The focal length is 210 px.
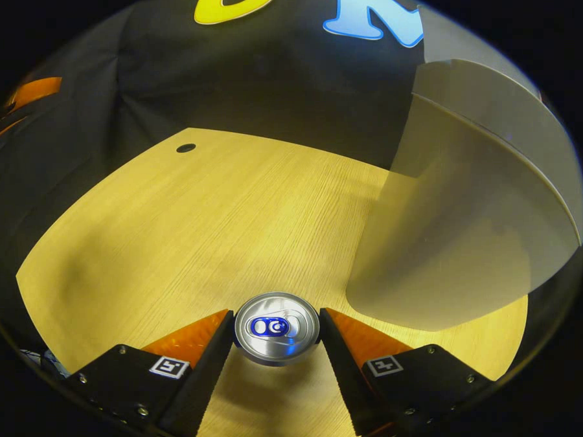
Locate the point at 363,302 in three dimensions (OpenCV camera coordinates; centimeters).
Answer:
(7.9, 9.9, 19.5)

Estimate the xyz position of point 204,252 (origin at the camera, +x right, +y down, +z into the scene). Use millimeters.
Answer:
(-118, 53, 262)

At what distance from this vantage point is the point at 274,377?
0.16 m

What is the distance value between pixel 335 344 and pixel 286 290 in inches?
5.59

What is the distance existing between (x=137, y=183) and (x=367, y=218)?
1.543 ft

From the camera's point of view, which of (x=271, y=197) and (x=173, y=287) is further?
(x=271, y=197)

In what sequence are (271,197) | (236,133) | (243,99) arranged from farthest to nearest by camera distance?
(236,133) > (243,99) > (271,197)

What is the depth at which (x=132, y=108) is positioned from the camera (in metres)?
0.48

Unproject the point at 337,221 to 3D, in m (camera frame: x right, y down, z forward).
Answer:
(0.074, 0.004, 0.330)

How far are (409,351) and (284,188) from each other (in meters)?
0.35

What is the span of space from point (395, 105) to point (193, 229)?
47.9 centimetres

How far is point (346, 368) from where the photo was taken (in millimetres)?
75

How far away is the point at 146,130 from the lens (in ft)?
1.86

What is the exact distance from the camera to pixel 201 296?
0.22 meters

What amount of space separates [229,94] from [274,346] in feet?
1.99

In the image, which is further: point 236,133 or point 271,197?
point 236,133

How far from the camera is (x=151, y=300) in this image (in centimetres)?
19.7

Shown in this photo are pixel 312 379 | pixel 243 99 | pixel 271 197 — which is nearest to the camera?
pixel 312 379

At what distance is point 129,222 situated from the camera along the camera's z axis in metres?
0.28

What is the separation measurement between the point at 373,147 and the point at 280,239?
0.35m

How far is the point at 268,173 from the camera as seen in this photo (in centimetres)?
40.9

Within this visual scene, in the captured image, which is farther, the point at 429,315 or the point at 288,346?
the point at 429,315

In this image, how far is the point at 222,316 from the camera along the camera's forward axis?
0.13 metres
